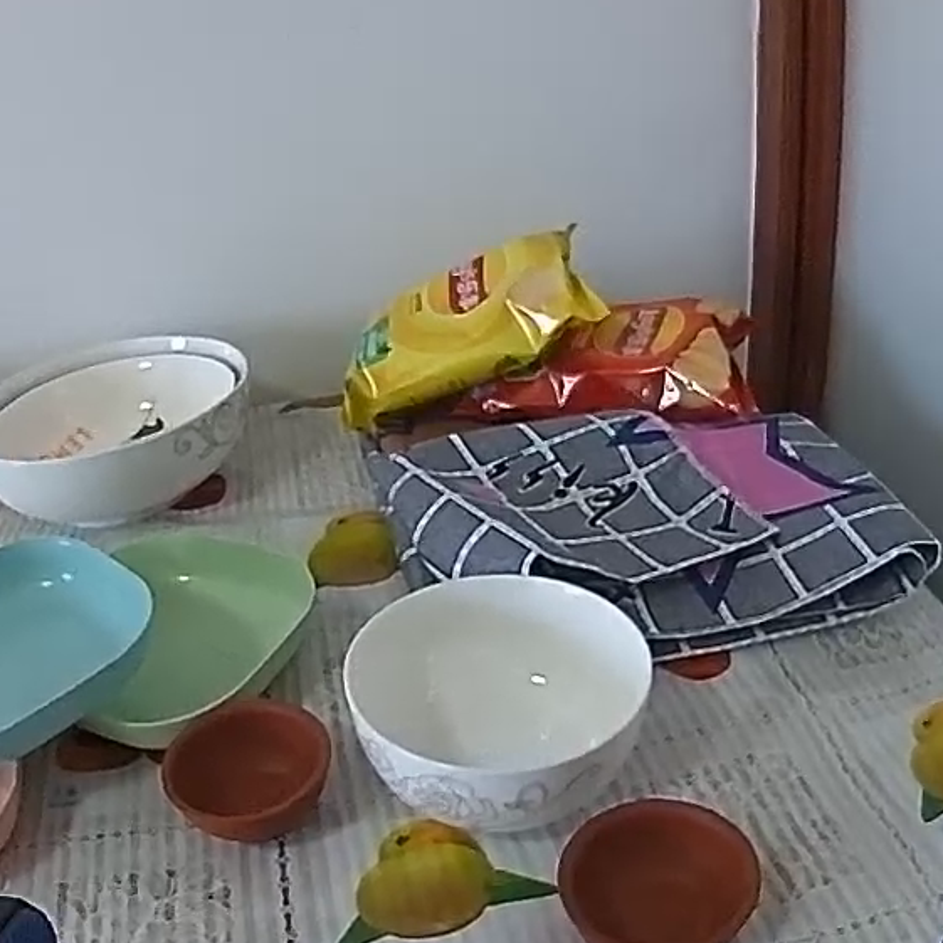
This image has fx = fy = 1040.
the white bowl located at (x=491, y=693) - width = 11.8 centimetres.
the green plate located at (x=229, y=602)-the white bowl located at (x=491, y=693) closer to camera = The white bowl.
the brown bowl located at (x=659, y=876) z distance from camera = 36.9 centimetres.
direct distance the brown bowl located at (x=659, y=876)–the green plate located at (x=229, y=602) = 28.7 centimetres.
